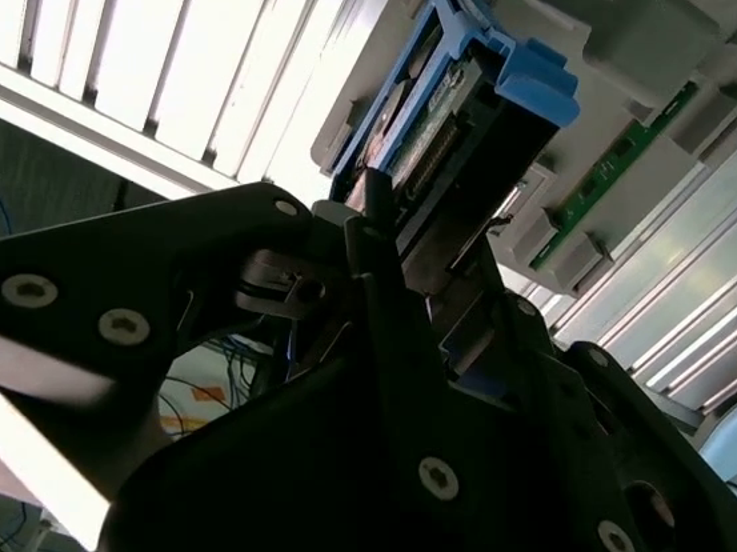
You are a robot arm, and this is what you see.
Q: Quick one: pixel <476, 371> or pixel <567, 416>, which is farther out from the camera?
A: Pixel <476, 371>
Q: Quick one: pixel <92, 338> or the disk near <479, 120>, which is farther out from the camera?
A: The disk near <479, 120>
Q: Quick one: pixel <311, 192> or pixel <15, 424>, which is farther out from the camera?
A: Pixel <311, 192>
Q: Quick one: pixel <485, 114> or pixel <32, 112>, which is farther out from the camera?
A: Pixel <32, 112>
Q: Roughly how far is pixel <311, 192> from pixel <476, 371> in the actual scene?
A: 24.9 centimeters
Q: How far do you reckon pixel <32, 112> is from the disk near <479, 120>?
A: 32.6 centimeters
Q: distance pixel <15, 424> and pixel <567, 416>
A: 7.9 centimeters
